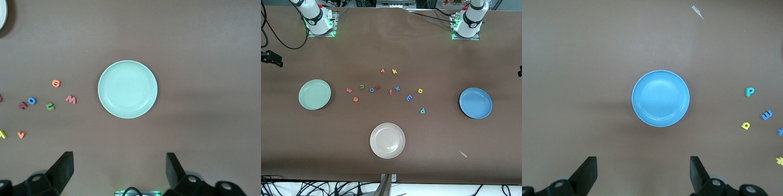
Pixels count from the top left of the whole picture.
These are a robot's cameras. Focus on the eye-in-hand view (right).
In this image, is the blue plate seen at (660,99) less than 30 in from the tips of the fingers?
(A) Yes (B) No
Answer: (A) Yes
